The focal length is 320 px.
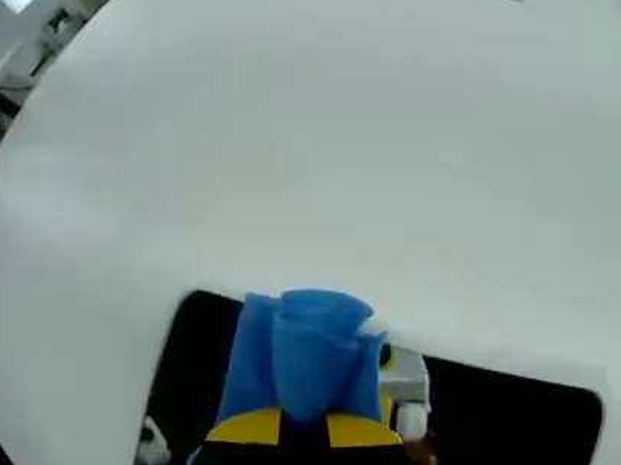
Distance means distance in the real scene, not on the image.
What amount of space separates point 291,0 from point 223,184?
214mm

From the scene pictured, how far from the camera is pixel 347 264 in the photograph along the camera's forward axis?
14.8 centimetres

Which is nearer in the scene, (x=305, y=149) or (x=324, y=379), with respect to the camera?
(x=324, y=379)

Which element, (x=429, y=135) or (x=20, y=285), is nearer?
(x=429, y=135)

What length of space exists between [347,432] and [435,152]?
0.463 ft

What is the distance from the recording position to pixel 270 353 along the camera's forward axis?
4.11 inches

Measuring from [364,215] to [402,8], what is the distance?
0.20 meters

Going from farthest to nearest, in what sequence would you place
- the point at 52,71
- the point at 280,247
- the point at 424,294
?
the point at 52,71 > the point at 280,247 > the point at 424,294

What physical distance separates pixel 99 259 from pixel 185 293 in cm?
8.5

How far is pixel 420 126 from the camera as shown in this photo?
0.551 ft

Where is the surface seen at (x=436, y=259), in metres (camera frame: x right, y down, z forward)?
(0.059, 0.012, 0.140)

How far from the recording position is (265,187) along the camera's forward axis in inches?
6.83

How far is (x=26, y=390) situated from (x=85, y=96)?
0.32 meters

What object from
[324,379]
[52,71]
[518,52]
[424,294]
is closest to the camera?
[324,379]

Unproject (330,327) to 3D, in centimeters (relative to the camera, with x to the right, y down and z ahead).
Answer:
(0.7, 3.1, 10.1)

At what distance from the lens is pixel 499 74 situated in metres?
0.17

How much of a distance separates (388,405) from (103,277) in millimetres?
186

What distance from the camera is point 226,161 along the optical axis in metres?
0.19

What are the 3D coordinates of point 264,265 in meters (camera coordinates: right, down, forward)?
(-0.023, 0.016, 0.156)

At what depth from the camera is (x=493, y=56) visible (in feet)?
0.59

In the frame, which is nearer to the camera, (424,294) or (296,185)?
(424,294)

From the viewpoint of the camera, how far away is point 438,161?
0.16 m

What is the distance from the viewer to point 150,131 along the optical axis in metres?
0.22
